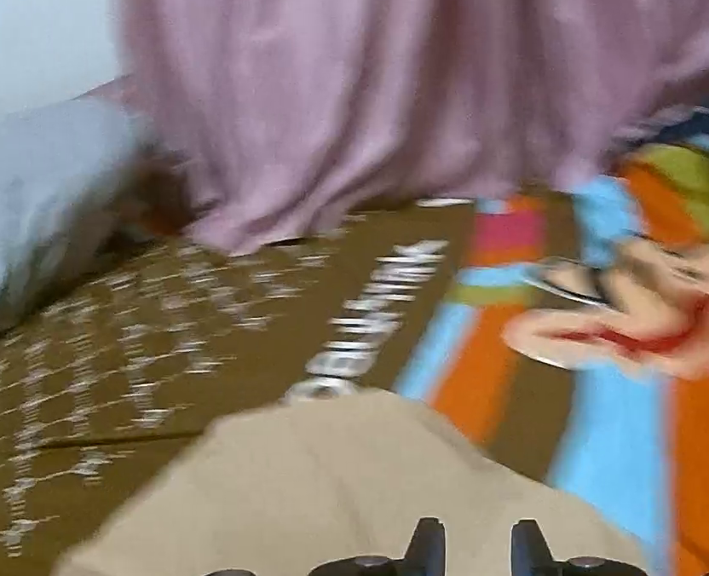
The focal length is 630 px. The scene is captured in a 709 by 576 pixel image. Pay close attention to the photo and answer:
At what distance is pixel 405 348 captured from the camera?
0.64 metres

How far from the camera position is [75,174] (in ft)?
3.60

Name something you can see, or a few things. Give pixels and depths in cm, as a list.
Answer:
- pink curtain (469, 8): 116.9 cm

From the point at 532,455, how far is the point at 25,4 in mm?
1852

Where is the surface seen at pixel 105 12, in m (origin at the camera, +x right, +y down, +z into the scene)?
(-0.678, -0.732, 1.478)

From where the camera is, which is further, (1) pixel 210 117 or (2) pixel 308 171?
(1) pixel 210 117

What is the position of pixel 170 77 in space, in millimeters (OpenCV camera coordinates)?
(-448, -502, 1418)

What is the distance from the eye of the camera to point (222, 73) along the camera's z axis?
52.02 inches

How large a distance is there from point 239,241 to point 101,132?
16.55 inches

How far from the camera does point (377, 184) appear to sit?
118.4 cm

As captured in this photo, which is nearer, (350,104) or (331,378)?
(331,378)

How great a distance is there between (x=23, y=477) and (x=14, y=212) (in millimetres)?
621

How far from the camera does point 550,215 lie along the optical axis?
931 millimetres

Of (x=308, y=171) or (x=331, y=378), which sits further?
(x=308, y=171)

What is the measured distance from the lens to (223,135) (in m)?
1.35

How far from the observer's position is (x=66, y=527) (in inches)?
17.52

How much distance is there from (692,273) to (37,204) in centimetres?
101.2

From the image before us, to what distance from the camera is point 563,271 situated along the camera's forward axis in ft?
2.41
